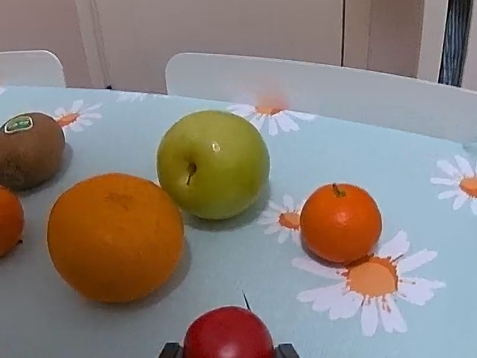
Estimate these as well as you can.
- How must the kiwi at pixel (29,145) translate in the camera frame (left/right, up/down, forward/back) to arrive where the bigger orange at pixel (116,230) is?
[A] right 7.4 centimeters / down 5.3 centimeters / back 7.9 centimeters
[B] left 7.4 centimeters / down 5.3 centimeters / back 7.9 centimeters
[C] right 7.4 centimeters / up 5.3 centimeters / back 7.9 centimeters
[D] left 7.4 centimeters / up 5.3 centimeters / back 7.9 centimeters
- A
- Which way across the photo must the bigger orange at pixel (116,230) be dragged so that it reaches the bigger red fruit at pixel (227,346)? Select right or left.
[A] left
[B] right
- B
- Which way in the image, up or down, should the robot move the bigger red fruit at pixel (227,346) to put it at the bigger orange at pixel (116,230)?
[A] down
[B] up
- B
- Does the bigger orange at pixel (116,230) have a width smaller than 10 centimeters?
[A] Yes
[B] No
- A
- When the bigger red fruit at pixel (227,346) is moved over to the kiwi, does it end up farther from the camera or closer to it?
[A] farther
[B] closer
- A
